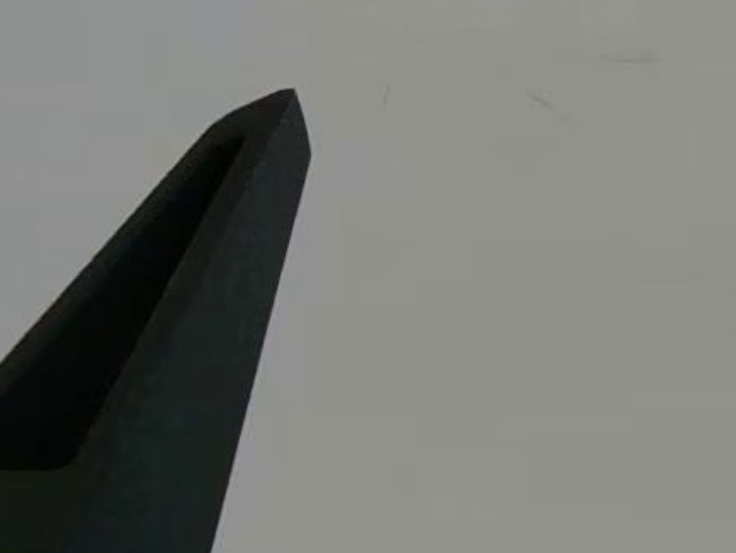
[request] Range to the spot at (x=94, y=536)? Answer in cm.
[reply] 7.9 cm, roughly.
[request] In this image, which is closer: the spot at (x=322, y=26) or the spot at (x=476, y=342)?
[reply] I'd say the spot at (x=476, y=342).
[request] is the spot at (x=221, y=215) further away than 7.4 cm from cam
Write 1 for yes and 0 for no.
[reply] 1
